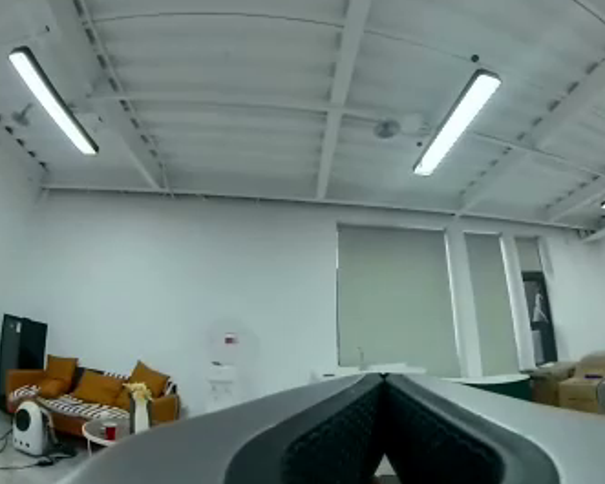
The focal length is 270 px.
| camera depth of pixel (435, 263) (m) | 3.28 |
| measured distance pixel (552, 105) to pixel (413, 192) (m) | 1.92 |
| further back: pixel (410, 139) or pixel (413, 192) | pixel (413, 192) |
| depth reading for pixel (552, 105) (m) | 1.54 |
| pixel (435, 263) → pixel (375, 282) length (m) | 0.89 |
